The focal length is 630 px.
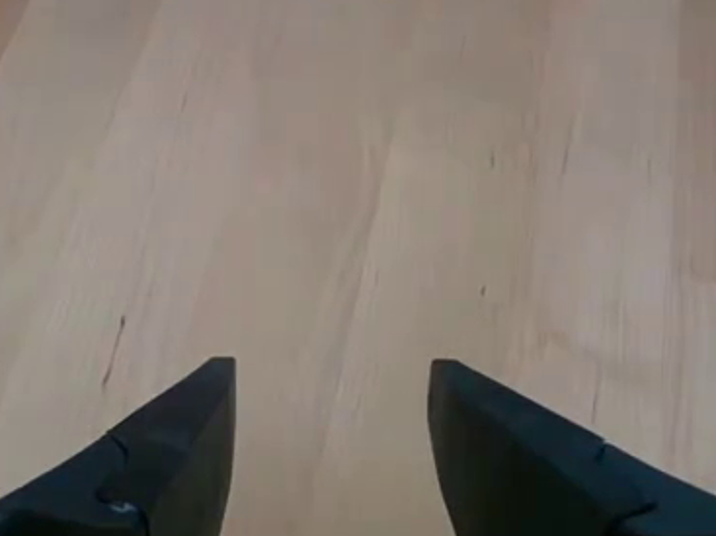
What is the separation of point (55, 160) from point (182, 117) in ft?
0.14

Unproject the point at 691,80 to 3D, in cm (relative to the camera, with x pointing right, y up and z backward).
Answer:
(11.7, 6.6, -24.5)

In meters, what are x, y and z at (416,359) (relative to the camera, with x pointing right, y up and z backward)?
(0.016, -0.027, -0.189)

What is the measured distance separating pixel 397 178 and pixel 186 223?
0.07 metres

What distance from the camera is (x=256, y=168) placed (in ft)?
0.67

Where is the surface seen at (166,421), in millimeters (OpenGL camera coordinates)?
(-24, -19, -76)

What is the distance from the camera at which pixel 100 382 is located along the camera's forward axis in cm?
17.0

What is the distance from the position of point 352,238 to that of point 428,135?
0.05m

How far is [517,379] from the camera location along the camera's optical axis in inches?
7.58

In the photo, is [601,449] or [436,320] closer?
[601,449]

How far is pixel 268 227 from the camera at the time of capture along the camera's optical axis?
197 millimetres

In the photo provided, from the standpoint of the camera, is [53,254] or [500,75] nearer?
[53,254]

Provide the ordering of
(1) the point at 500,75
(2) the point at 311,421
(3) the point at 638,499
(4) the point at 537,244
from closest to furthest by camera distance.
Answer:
(3) the point at 638,499 < (2) the point at 311,421 < (4) the point at 537,244 < (1) the point at 500,75

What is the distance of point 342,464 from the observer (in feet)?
0.57

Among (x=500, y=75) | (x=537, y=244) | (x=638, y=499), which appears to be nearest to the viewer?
(x=638, y=499)

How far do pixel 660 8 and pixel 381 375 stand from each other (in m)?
0.18

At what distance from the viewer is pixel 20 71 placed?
0.665 ft

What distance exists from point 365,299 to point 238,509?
0.07m

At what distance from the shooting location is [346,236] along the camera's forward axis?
0.657 ft

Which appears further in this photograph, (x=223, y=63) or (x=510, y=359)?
(x=223, y=63)

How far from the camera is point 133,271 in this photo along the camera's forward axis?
184mm

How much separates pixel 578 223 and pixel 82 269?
0.16 meters

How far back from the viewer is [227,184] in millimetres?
200
